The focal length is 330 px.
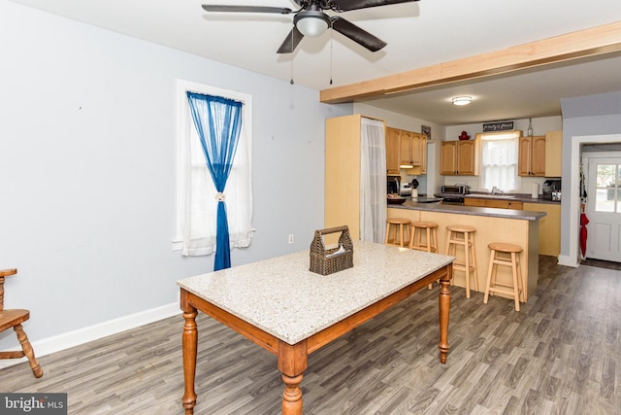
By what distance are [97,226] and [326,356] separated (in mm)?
2141

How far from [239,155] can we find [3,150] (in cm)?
193

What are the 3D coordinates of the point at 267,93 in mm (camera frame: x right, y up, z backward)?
(-514, 1350, -3939)

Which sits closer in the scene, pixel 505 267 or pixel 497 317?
pixel 497 317

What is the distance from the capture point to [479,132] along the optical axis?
712 cm

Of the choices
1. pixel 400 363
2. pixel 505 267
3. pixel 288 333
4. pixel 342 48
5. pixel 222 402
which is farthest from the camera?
pixel 505 267

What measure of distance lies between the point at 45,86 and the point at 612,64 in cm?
528

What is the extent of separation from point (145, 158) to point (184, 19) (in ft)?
4.00

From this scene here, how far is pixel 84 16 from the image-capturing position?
2531 mm

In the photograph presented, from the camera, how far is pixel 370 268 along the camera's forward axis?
2123 mm

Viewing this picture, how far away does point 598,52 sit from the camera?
274 centimetres

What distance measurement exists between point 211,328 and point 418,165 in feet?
16.6

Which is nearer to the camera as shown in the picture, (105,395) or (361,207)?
(105,395)

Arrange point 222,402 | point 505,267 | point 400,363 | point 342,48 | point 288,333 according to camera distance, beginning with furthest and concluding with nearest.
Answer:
point 505,267
point 342,48
point 400,363
point 222,402
point 288,333

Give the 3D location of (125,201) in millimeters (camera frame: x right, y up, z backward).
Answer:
(-1622, 51, -2906)

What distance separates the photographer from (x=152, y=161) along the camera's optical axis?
10.0 feet

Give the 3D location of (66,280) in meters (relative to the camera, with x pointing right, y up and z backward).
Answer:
(-1.94, -0.58, -2.63)

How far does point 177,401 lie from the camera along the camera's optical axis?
201cm

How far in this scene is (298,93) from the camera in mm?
4312

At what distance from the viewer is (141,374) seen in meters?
2.29

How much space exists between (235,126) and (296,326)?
272 centimetres

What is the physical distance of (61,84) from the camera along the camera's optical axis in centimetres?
254

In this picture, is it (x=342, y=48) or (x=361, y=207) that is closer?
(x=342, y=48)
